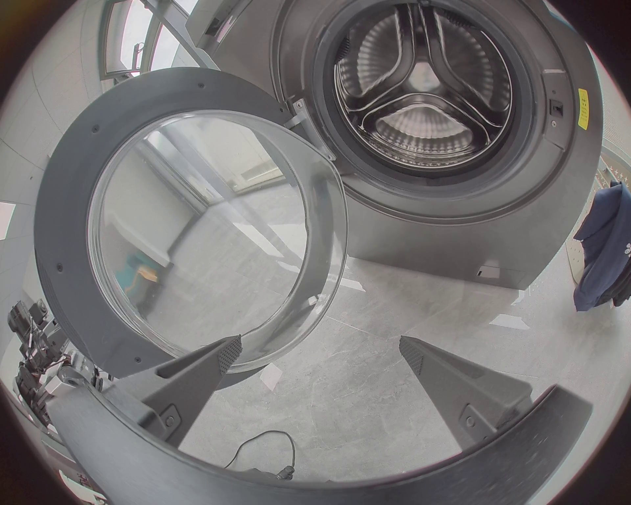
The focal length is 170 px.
Question: Out of point 387,257 and point 420,230, which one is the farther away?
Answer: point 387,257

Question: Out of point 424,169 and point 375,288, which one is the farther away?
Answer: point 375,288

Question: What's the range from the camera to point 382,269? Answer in inches.
Answer: 22.6

Question: depth of point 297,393
Answer in inches.
Answer: 17.7

Question: If you measured straight from point 382,269 to point 297,393 with a ruler, what would you get? Answer in inches.
Answer: 19.8

Question: how far away is point 390,131 from the camera in this shot
Answer in inches.
Answer: 17.3

